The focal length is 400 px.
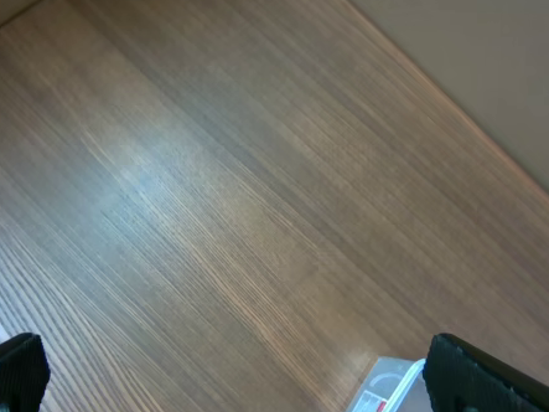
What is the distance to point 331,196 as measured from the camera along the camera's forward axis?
486 mm

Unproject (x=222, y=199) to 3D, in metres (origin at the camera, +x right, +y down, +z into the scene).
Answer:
(-0.061, -0.008, 0.463)

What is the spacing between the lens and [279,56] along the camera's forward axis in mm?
520

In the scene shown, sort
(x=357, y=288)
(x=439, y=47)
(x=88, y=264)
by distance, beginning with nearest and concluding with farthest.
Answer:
(x=88, y=264), (x=357, y=288), (x=439, y=47)

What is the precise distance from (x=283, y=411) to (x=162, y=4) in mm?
509

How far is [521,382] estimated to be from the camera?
7.2 centimetres

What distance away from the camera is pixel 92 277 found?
16.49 inches

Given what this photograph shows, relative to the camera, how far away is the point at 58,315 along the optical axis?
0.405 m

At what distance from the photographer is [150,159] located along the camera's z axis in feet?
1.508

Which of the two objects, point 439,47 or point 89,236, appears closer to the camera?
point 89,236

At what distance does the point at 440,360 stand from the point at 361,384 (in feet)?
1.266

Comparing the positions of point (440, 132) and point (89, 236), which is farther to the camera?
point (440, 132)

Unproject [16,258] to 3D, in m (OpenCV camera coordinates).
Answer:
(-0.279, 0.057, 0.410)

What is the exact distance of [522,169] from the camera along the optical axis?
0.537 meters

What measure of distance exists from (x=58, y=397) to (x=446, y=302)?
435mm

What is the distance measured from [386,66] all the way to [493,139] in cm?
16.7

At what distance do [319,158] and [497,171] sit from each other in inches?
9.05

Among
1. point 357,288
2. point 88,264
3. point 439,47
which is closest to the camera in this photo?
point 88,264

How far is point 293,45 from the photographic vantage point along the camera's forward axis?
20.75 inches

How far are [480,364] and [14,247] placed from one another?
0.464 metres

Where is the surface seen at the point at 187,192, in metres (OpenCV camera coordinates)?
(-0.101, -0.015, 0.458)

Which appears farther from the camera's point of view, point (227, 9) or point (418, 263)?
point (227, 9)

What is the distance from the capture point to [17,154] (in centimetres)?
43.6
